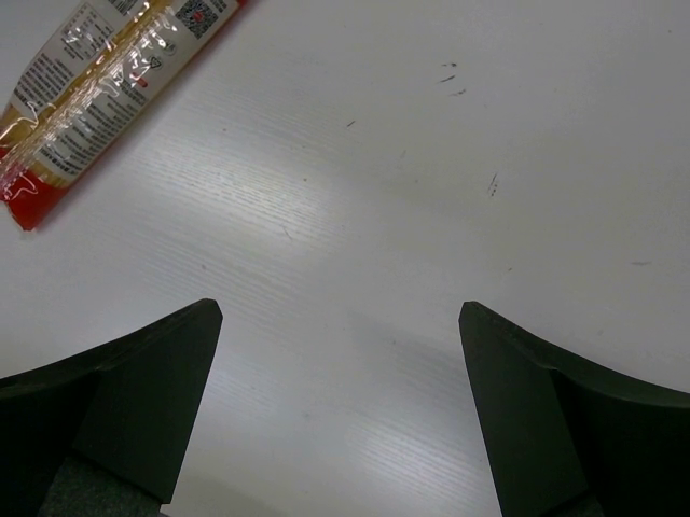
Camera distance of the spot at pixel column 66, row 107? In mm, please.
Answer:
310
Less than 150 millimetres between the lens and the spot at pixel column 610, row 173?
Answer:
No
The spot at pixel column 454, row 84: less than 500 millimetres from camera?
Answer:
Yes
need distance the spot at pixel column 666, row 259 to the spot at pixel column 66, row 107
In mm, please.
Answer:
455
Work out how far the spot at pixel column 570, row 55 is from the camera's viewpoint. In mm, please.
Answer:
312
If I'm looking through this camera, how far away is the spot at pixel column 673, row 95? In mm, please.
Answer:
305
